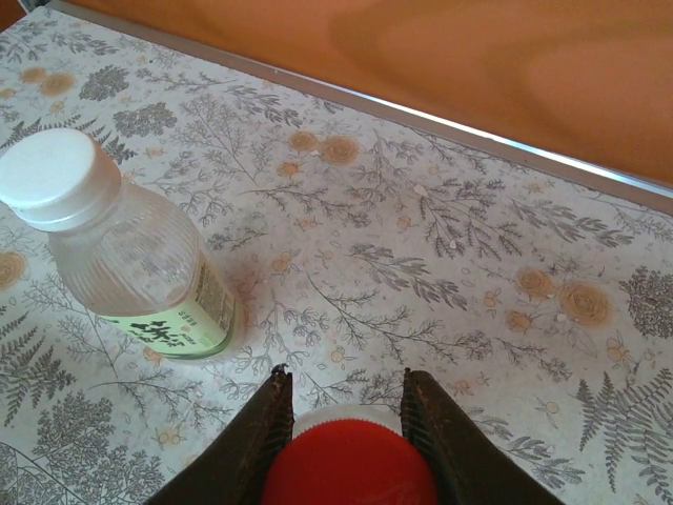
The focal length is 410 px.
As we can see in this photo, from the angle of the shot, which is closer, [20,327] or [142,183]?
[20,327]

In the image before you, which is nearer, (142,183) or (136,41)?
(142,183)

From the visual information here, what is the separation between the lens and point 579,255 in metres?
0.349

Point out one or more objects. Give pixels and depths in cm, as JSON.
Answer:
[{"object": "white cap", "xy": [55, 177], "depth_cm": 15.0}, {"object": "red cap", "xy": [349, 471], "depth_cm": 6.9}]

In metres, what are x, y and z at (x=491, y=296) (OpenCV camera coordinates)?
(0.125, 0.032, 0.334)

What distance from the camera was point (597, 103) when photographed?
37.0 cm

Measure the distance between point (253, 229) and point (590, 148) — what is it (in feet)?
1.126

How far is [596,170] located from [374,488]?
1.420 ft

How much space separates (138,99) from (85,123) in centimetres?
6.3

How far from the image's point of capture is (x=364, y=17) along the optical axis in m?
0.409

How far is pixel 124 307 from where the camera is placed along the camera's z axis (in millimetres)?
208

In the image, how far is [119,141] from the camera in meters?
0.436

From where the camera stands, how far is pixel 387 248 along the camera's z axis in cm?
35.9

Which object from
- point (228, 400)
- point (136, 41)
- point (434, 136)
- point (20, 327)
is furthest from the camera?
point (136, 41)

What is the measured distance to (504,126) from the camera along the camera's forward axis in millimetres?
434

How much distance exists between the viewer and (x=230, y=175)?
1.335ft

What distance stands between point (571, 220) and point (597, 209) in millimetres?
29

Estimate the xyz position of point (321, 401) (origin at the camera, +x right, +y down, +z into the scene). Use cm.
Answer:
(-1.2, 10.6, 30.0)
